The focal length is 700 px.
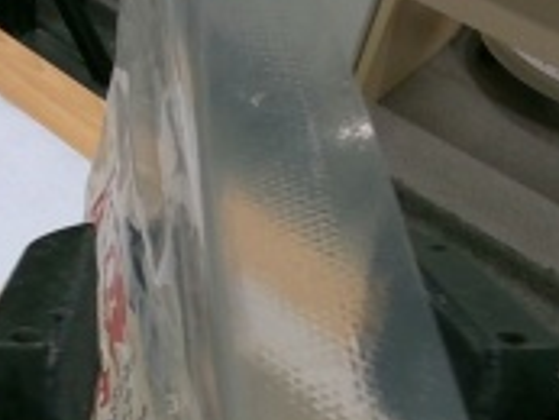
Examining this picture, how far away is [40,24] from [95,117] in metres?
1.22

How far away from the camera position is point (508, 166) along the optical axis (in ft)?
5.26

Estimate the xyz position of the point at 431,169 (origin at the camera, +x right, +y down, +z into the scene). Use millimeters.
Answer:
(310, -83, 1537)

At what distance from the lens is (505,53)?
5.812 ft

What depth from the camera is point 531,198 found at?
5.039 ft

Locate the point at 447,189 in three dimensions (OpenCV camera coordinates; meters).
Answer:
(0.335, -0.041, 1.502)

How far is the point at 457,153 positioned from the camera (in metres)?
1.60

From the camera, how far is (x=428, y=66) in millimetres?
1827

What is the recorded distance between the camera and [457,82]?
1.80 meters

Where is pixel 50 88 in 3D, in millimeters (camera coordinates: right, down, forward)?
(-176, -93, 524)

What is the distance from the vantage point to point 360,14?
1422mm

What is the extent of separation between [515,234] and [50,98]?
113.2cm

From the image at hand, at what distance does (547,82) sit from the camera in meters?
1.72

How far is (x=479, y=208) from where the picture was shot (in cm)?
148.0
